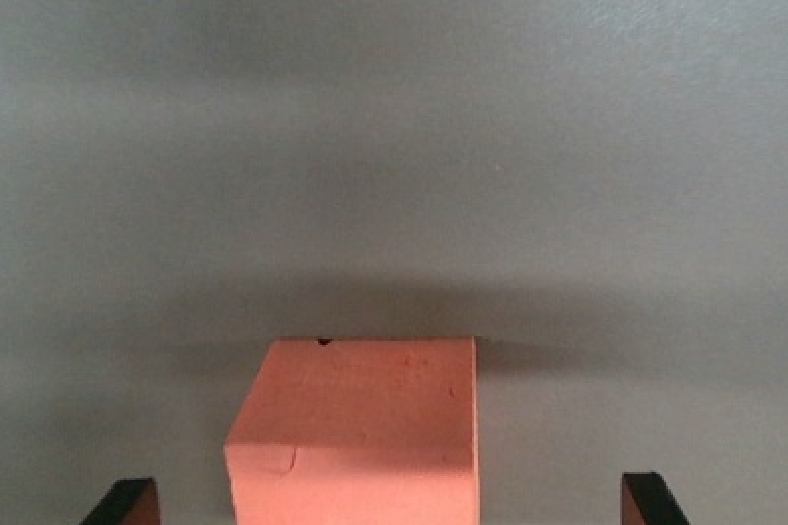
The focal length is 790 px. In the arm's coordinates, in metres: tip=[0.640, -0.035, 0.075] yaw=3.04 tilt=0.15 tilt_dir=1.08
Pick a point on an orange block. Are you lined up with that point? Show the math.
Orange block: pixel (351, 461)
Going straight down, the gripper lands at: (408, 412)
Offset right in the picture ≈ -0.013 m
Offset up in the picture ≈ -0.005 m
Picture right, in the arm's axes = (cos(yaw), sin(yaw)) = (cos(3.04), sin(3.04)) = (-0.995, 0.101)
Picture up, in the arm's axes = (-sin(yaw), cos(yaw)) = (-0.101, -0.995)
Move = offset right * picture right + offset up * picture up = -0.013 * (-0.995, 0.101) + (-0.005) * (-0.101, -0.995) = (0.013, 0.004) m
Target = tip + move = (0.640, -0.035) + (0.013, 0.004) = (0.653, -0.031) m
Distance to move = sqrt(0.013^2 + 0.004^2) = 0.014 m
Lined up (within 0.02 m)? 0.014 < 0.02, so yes
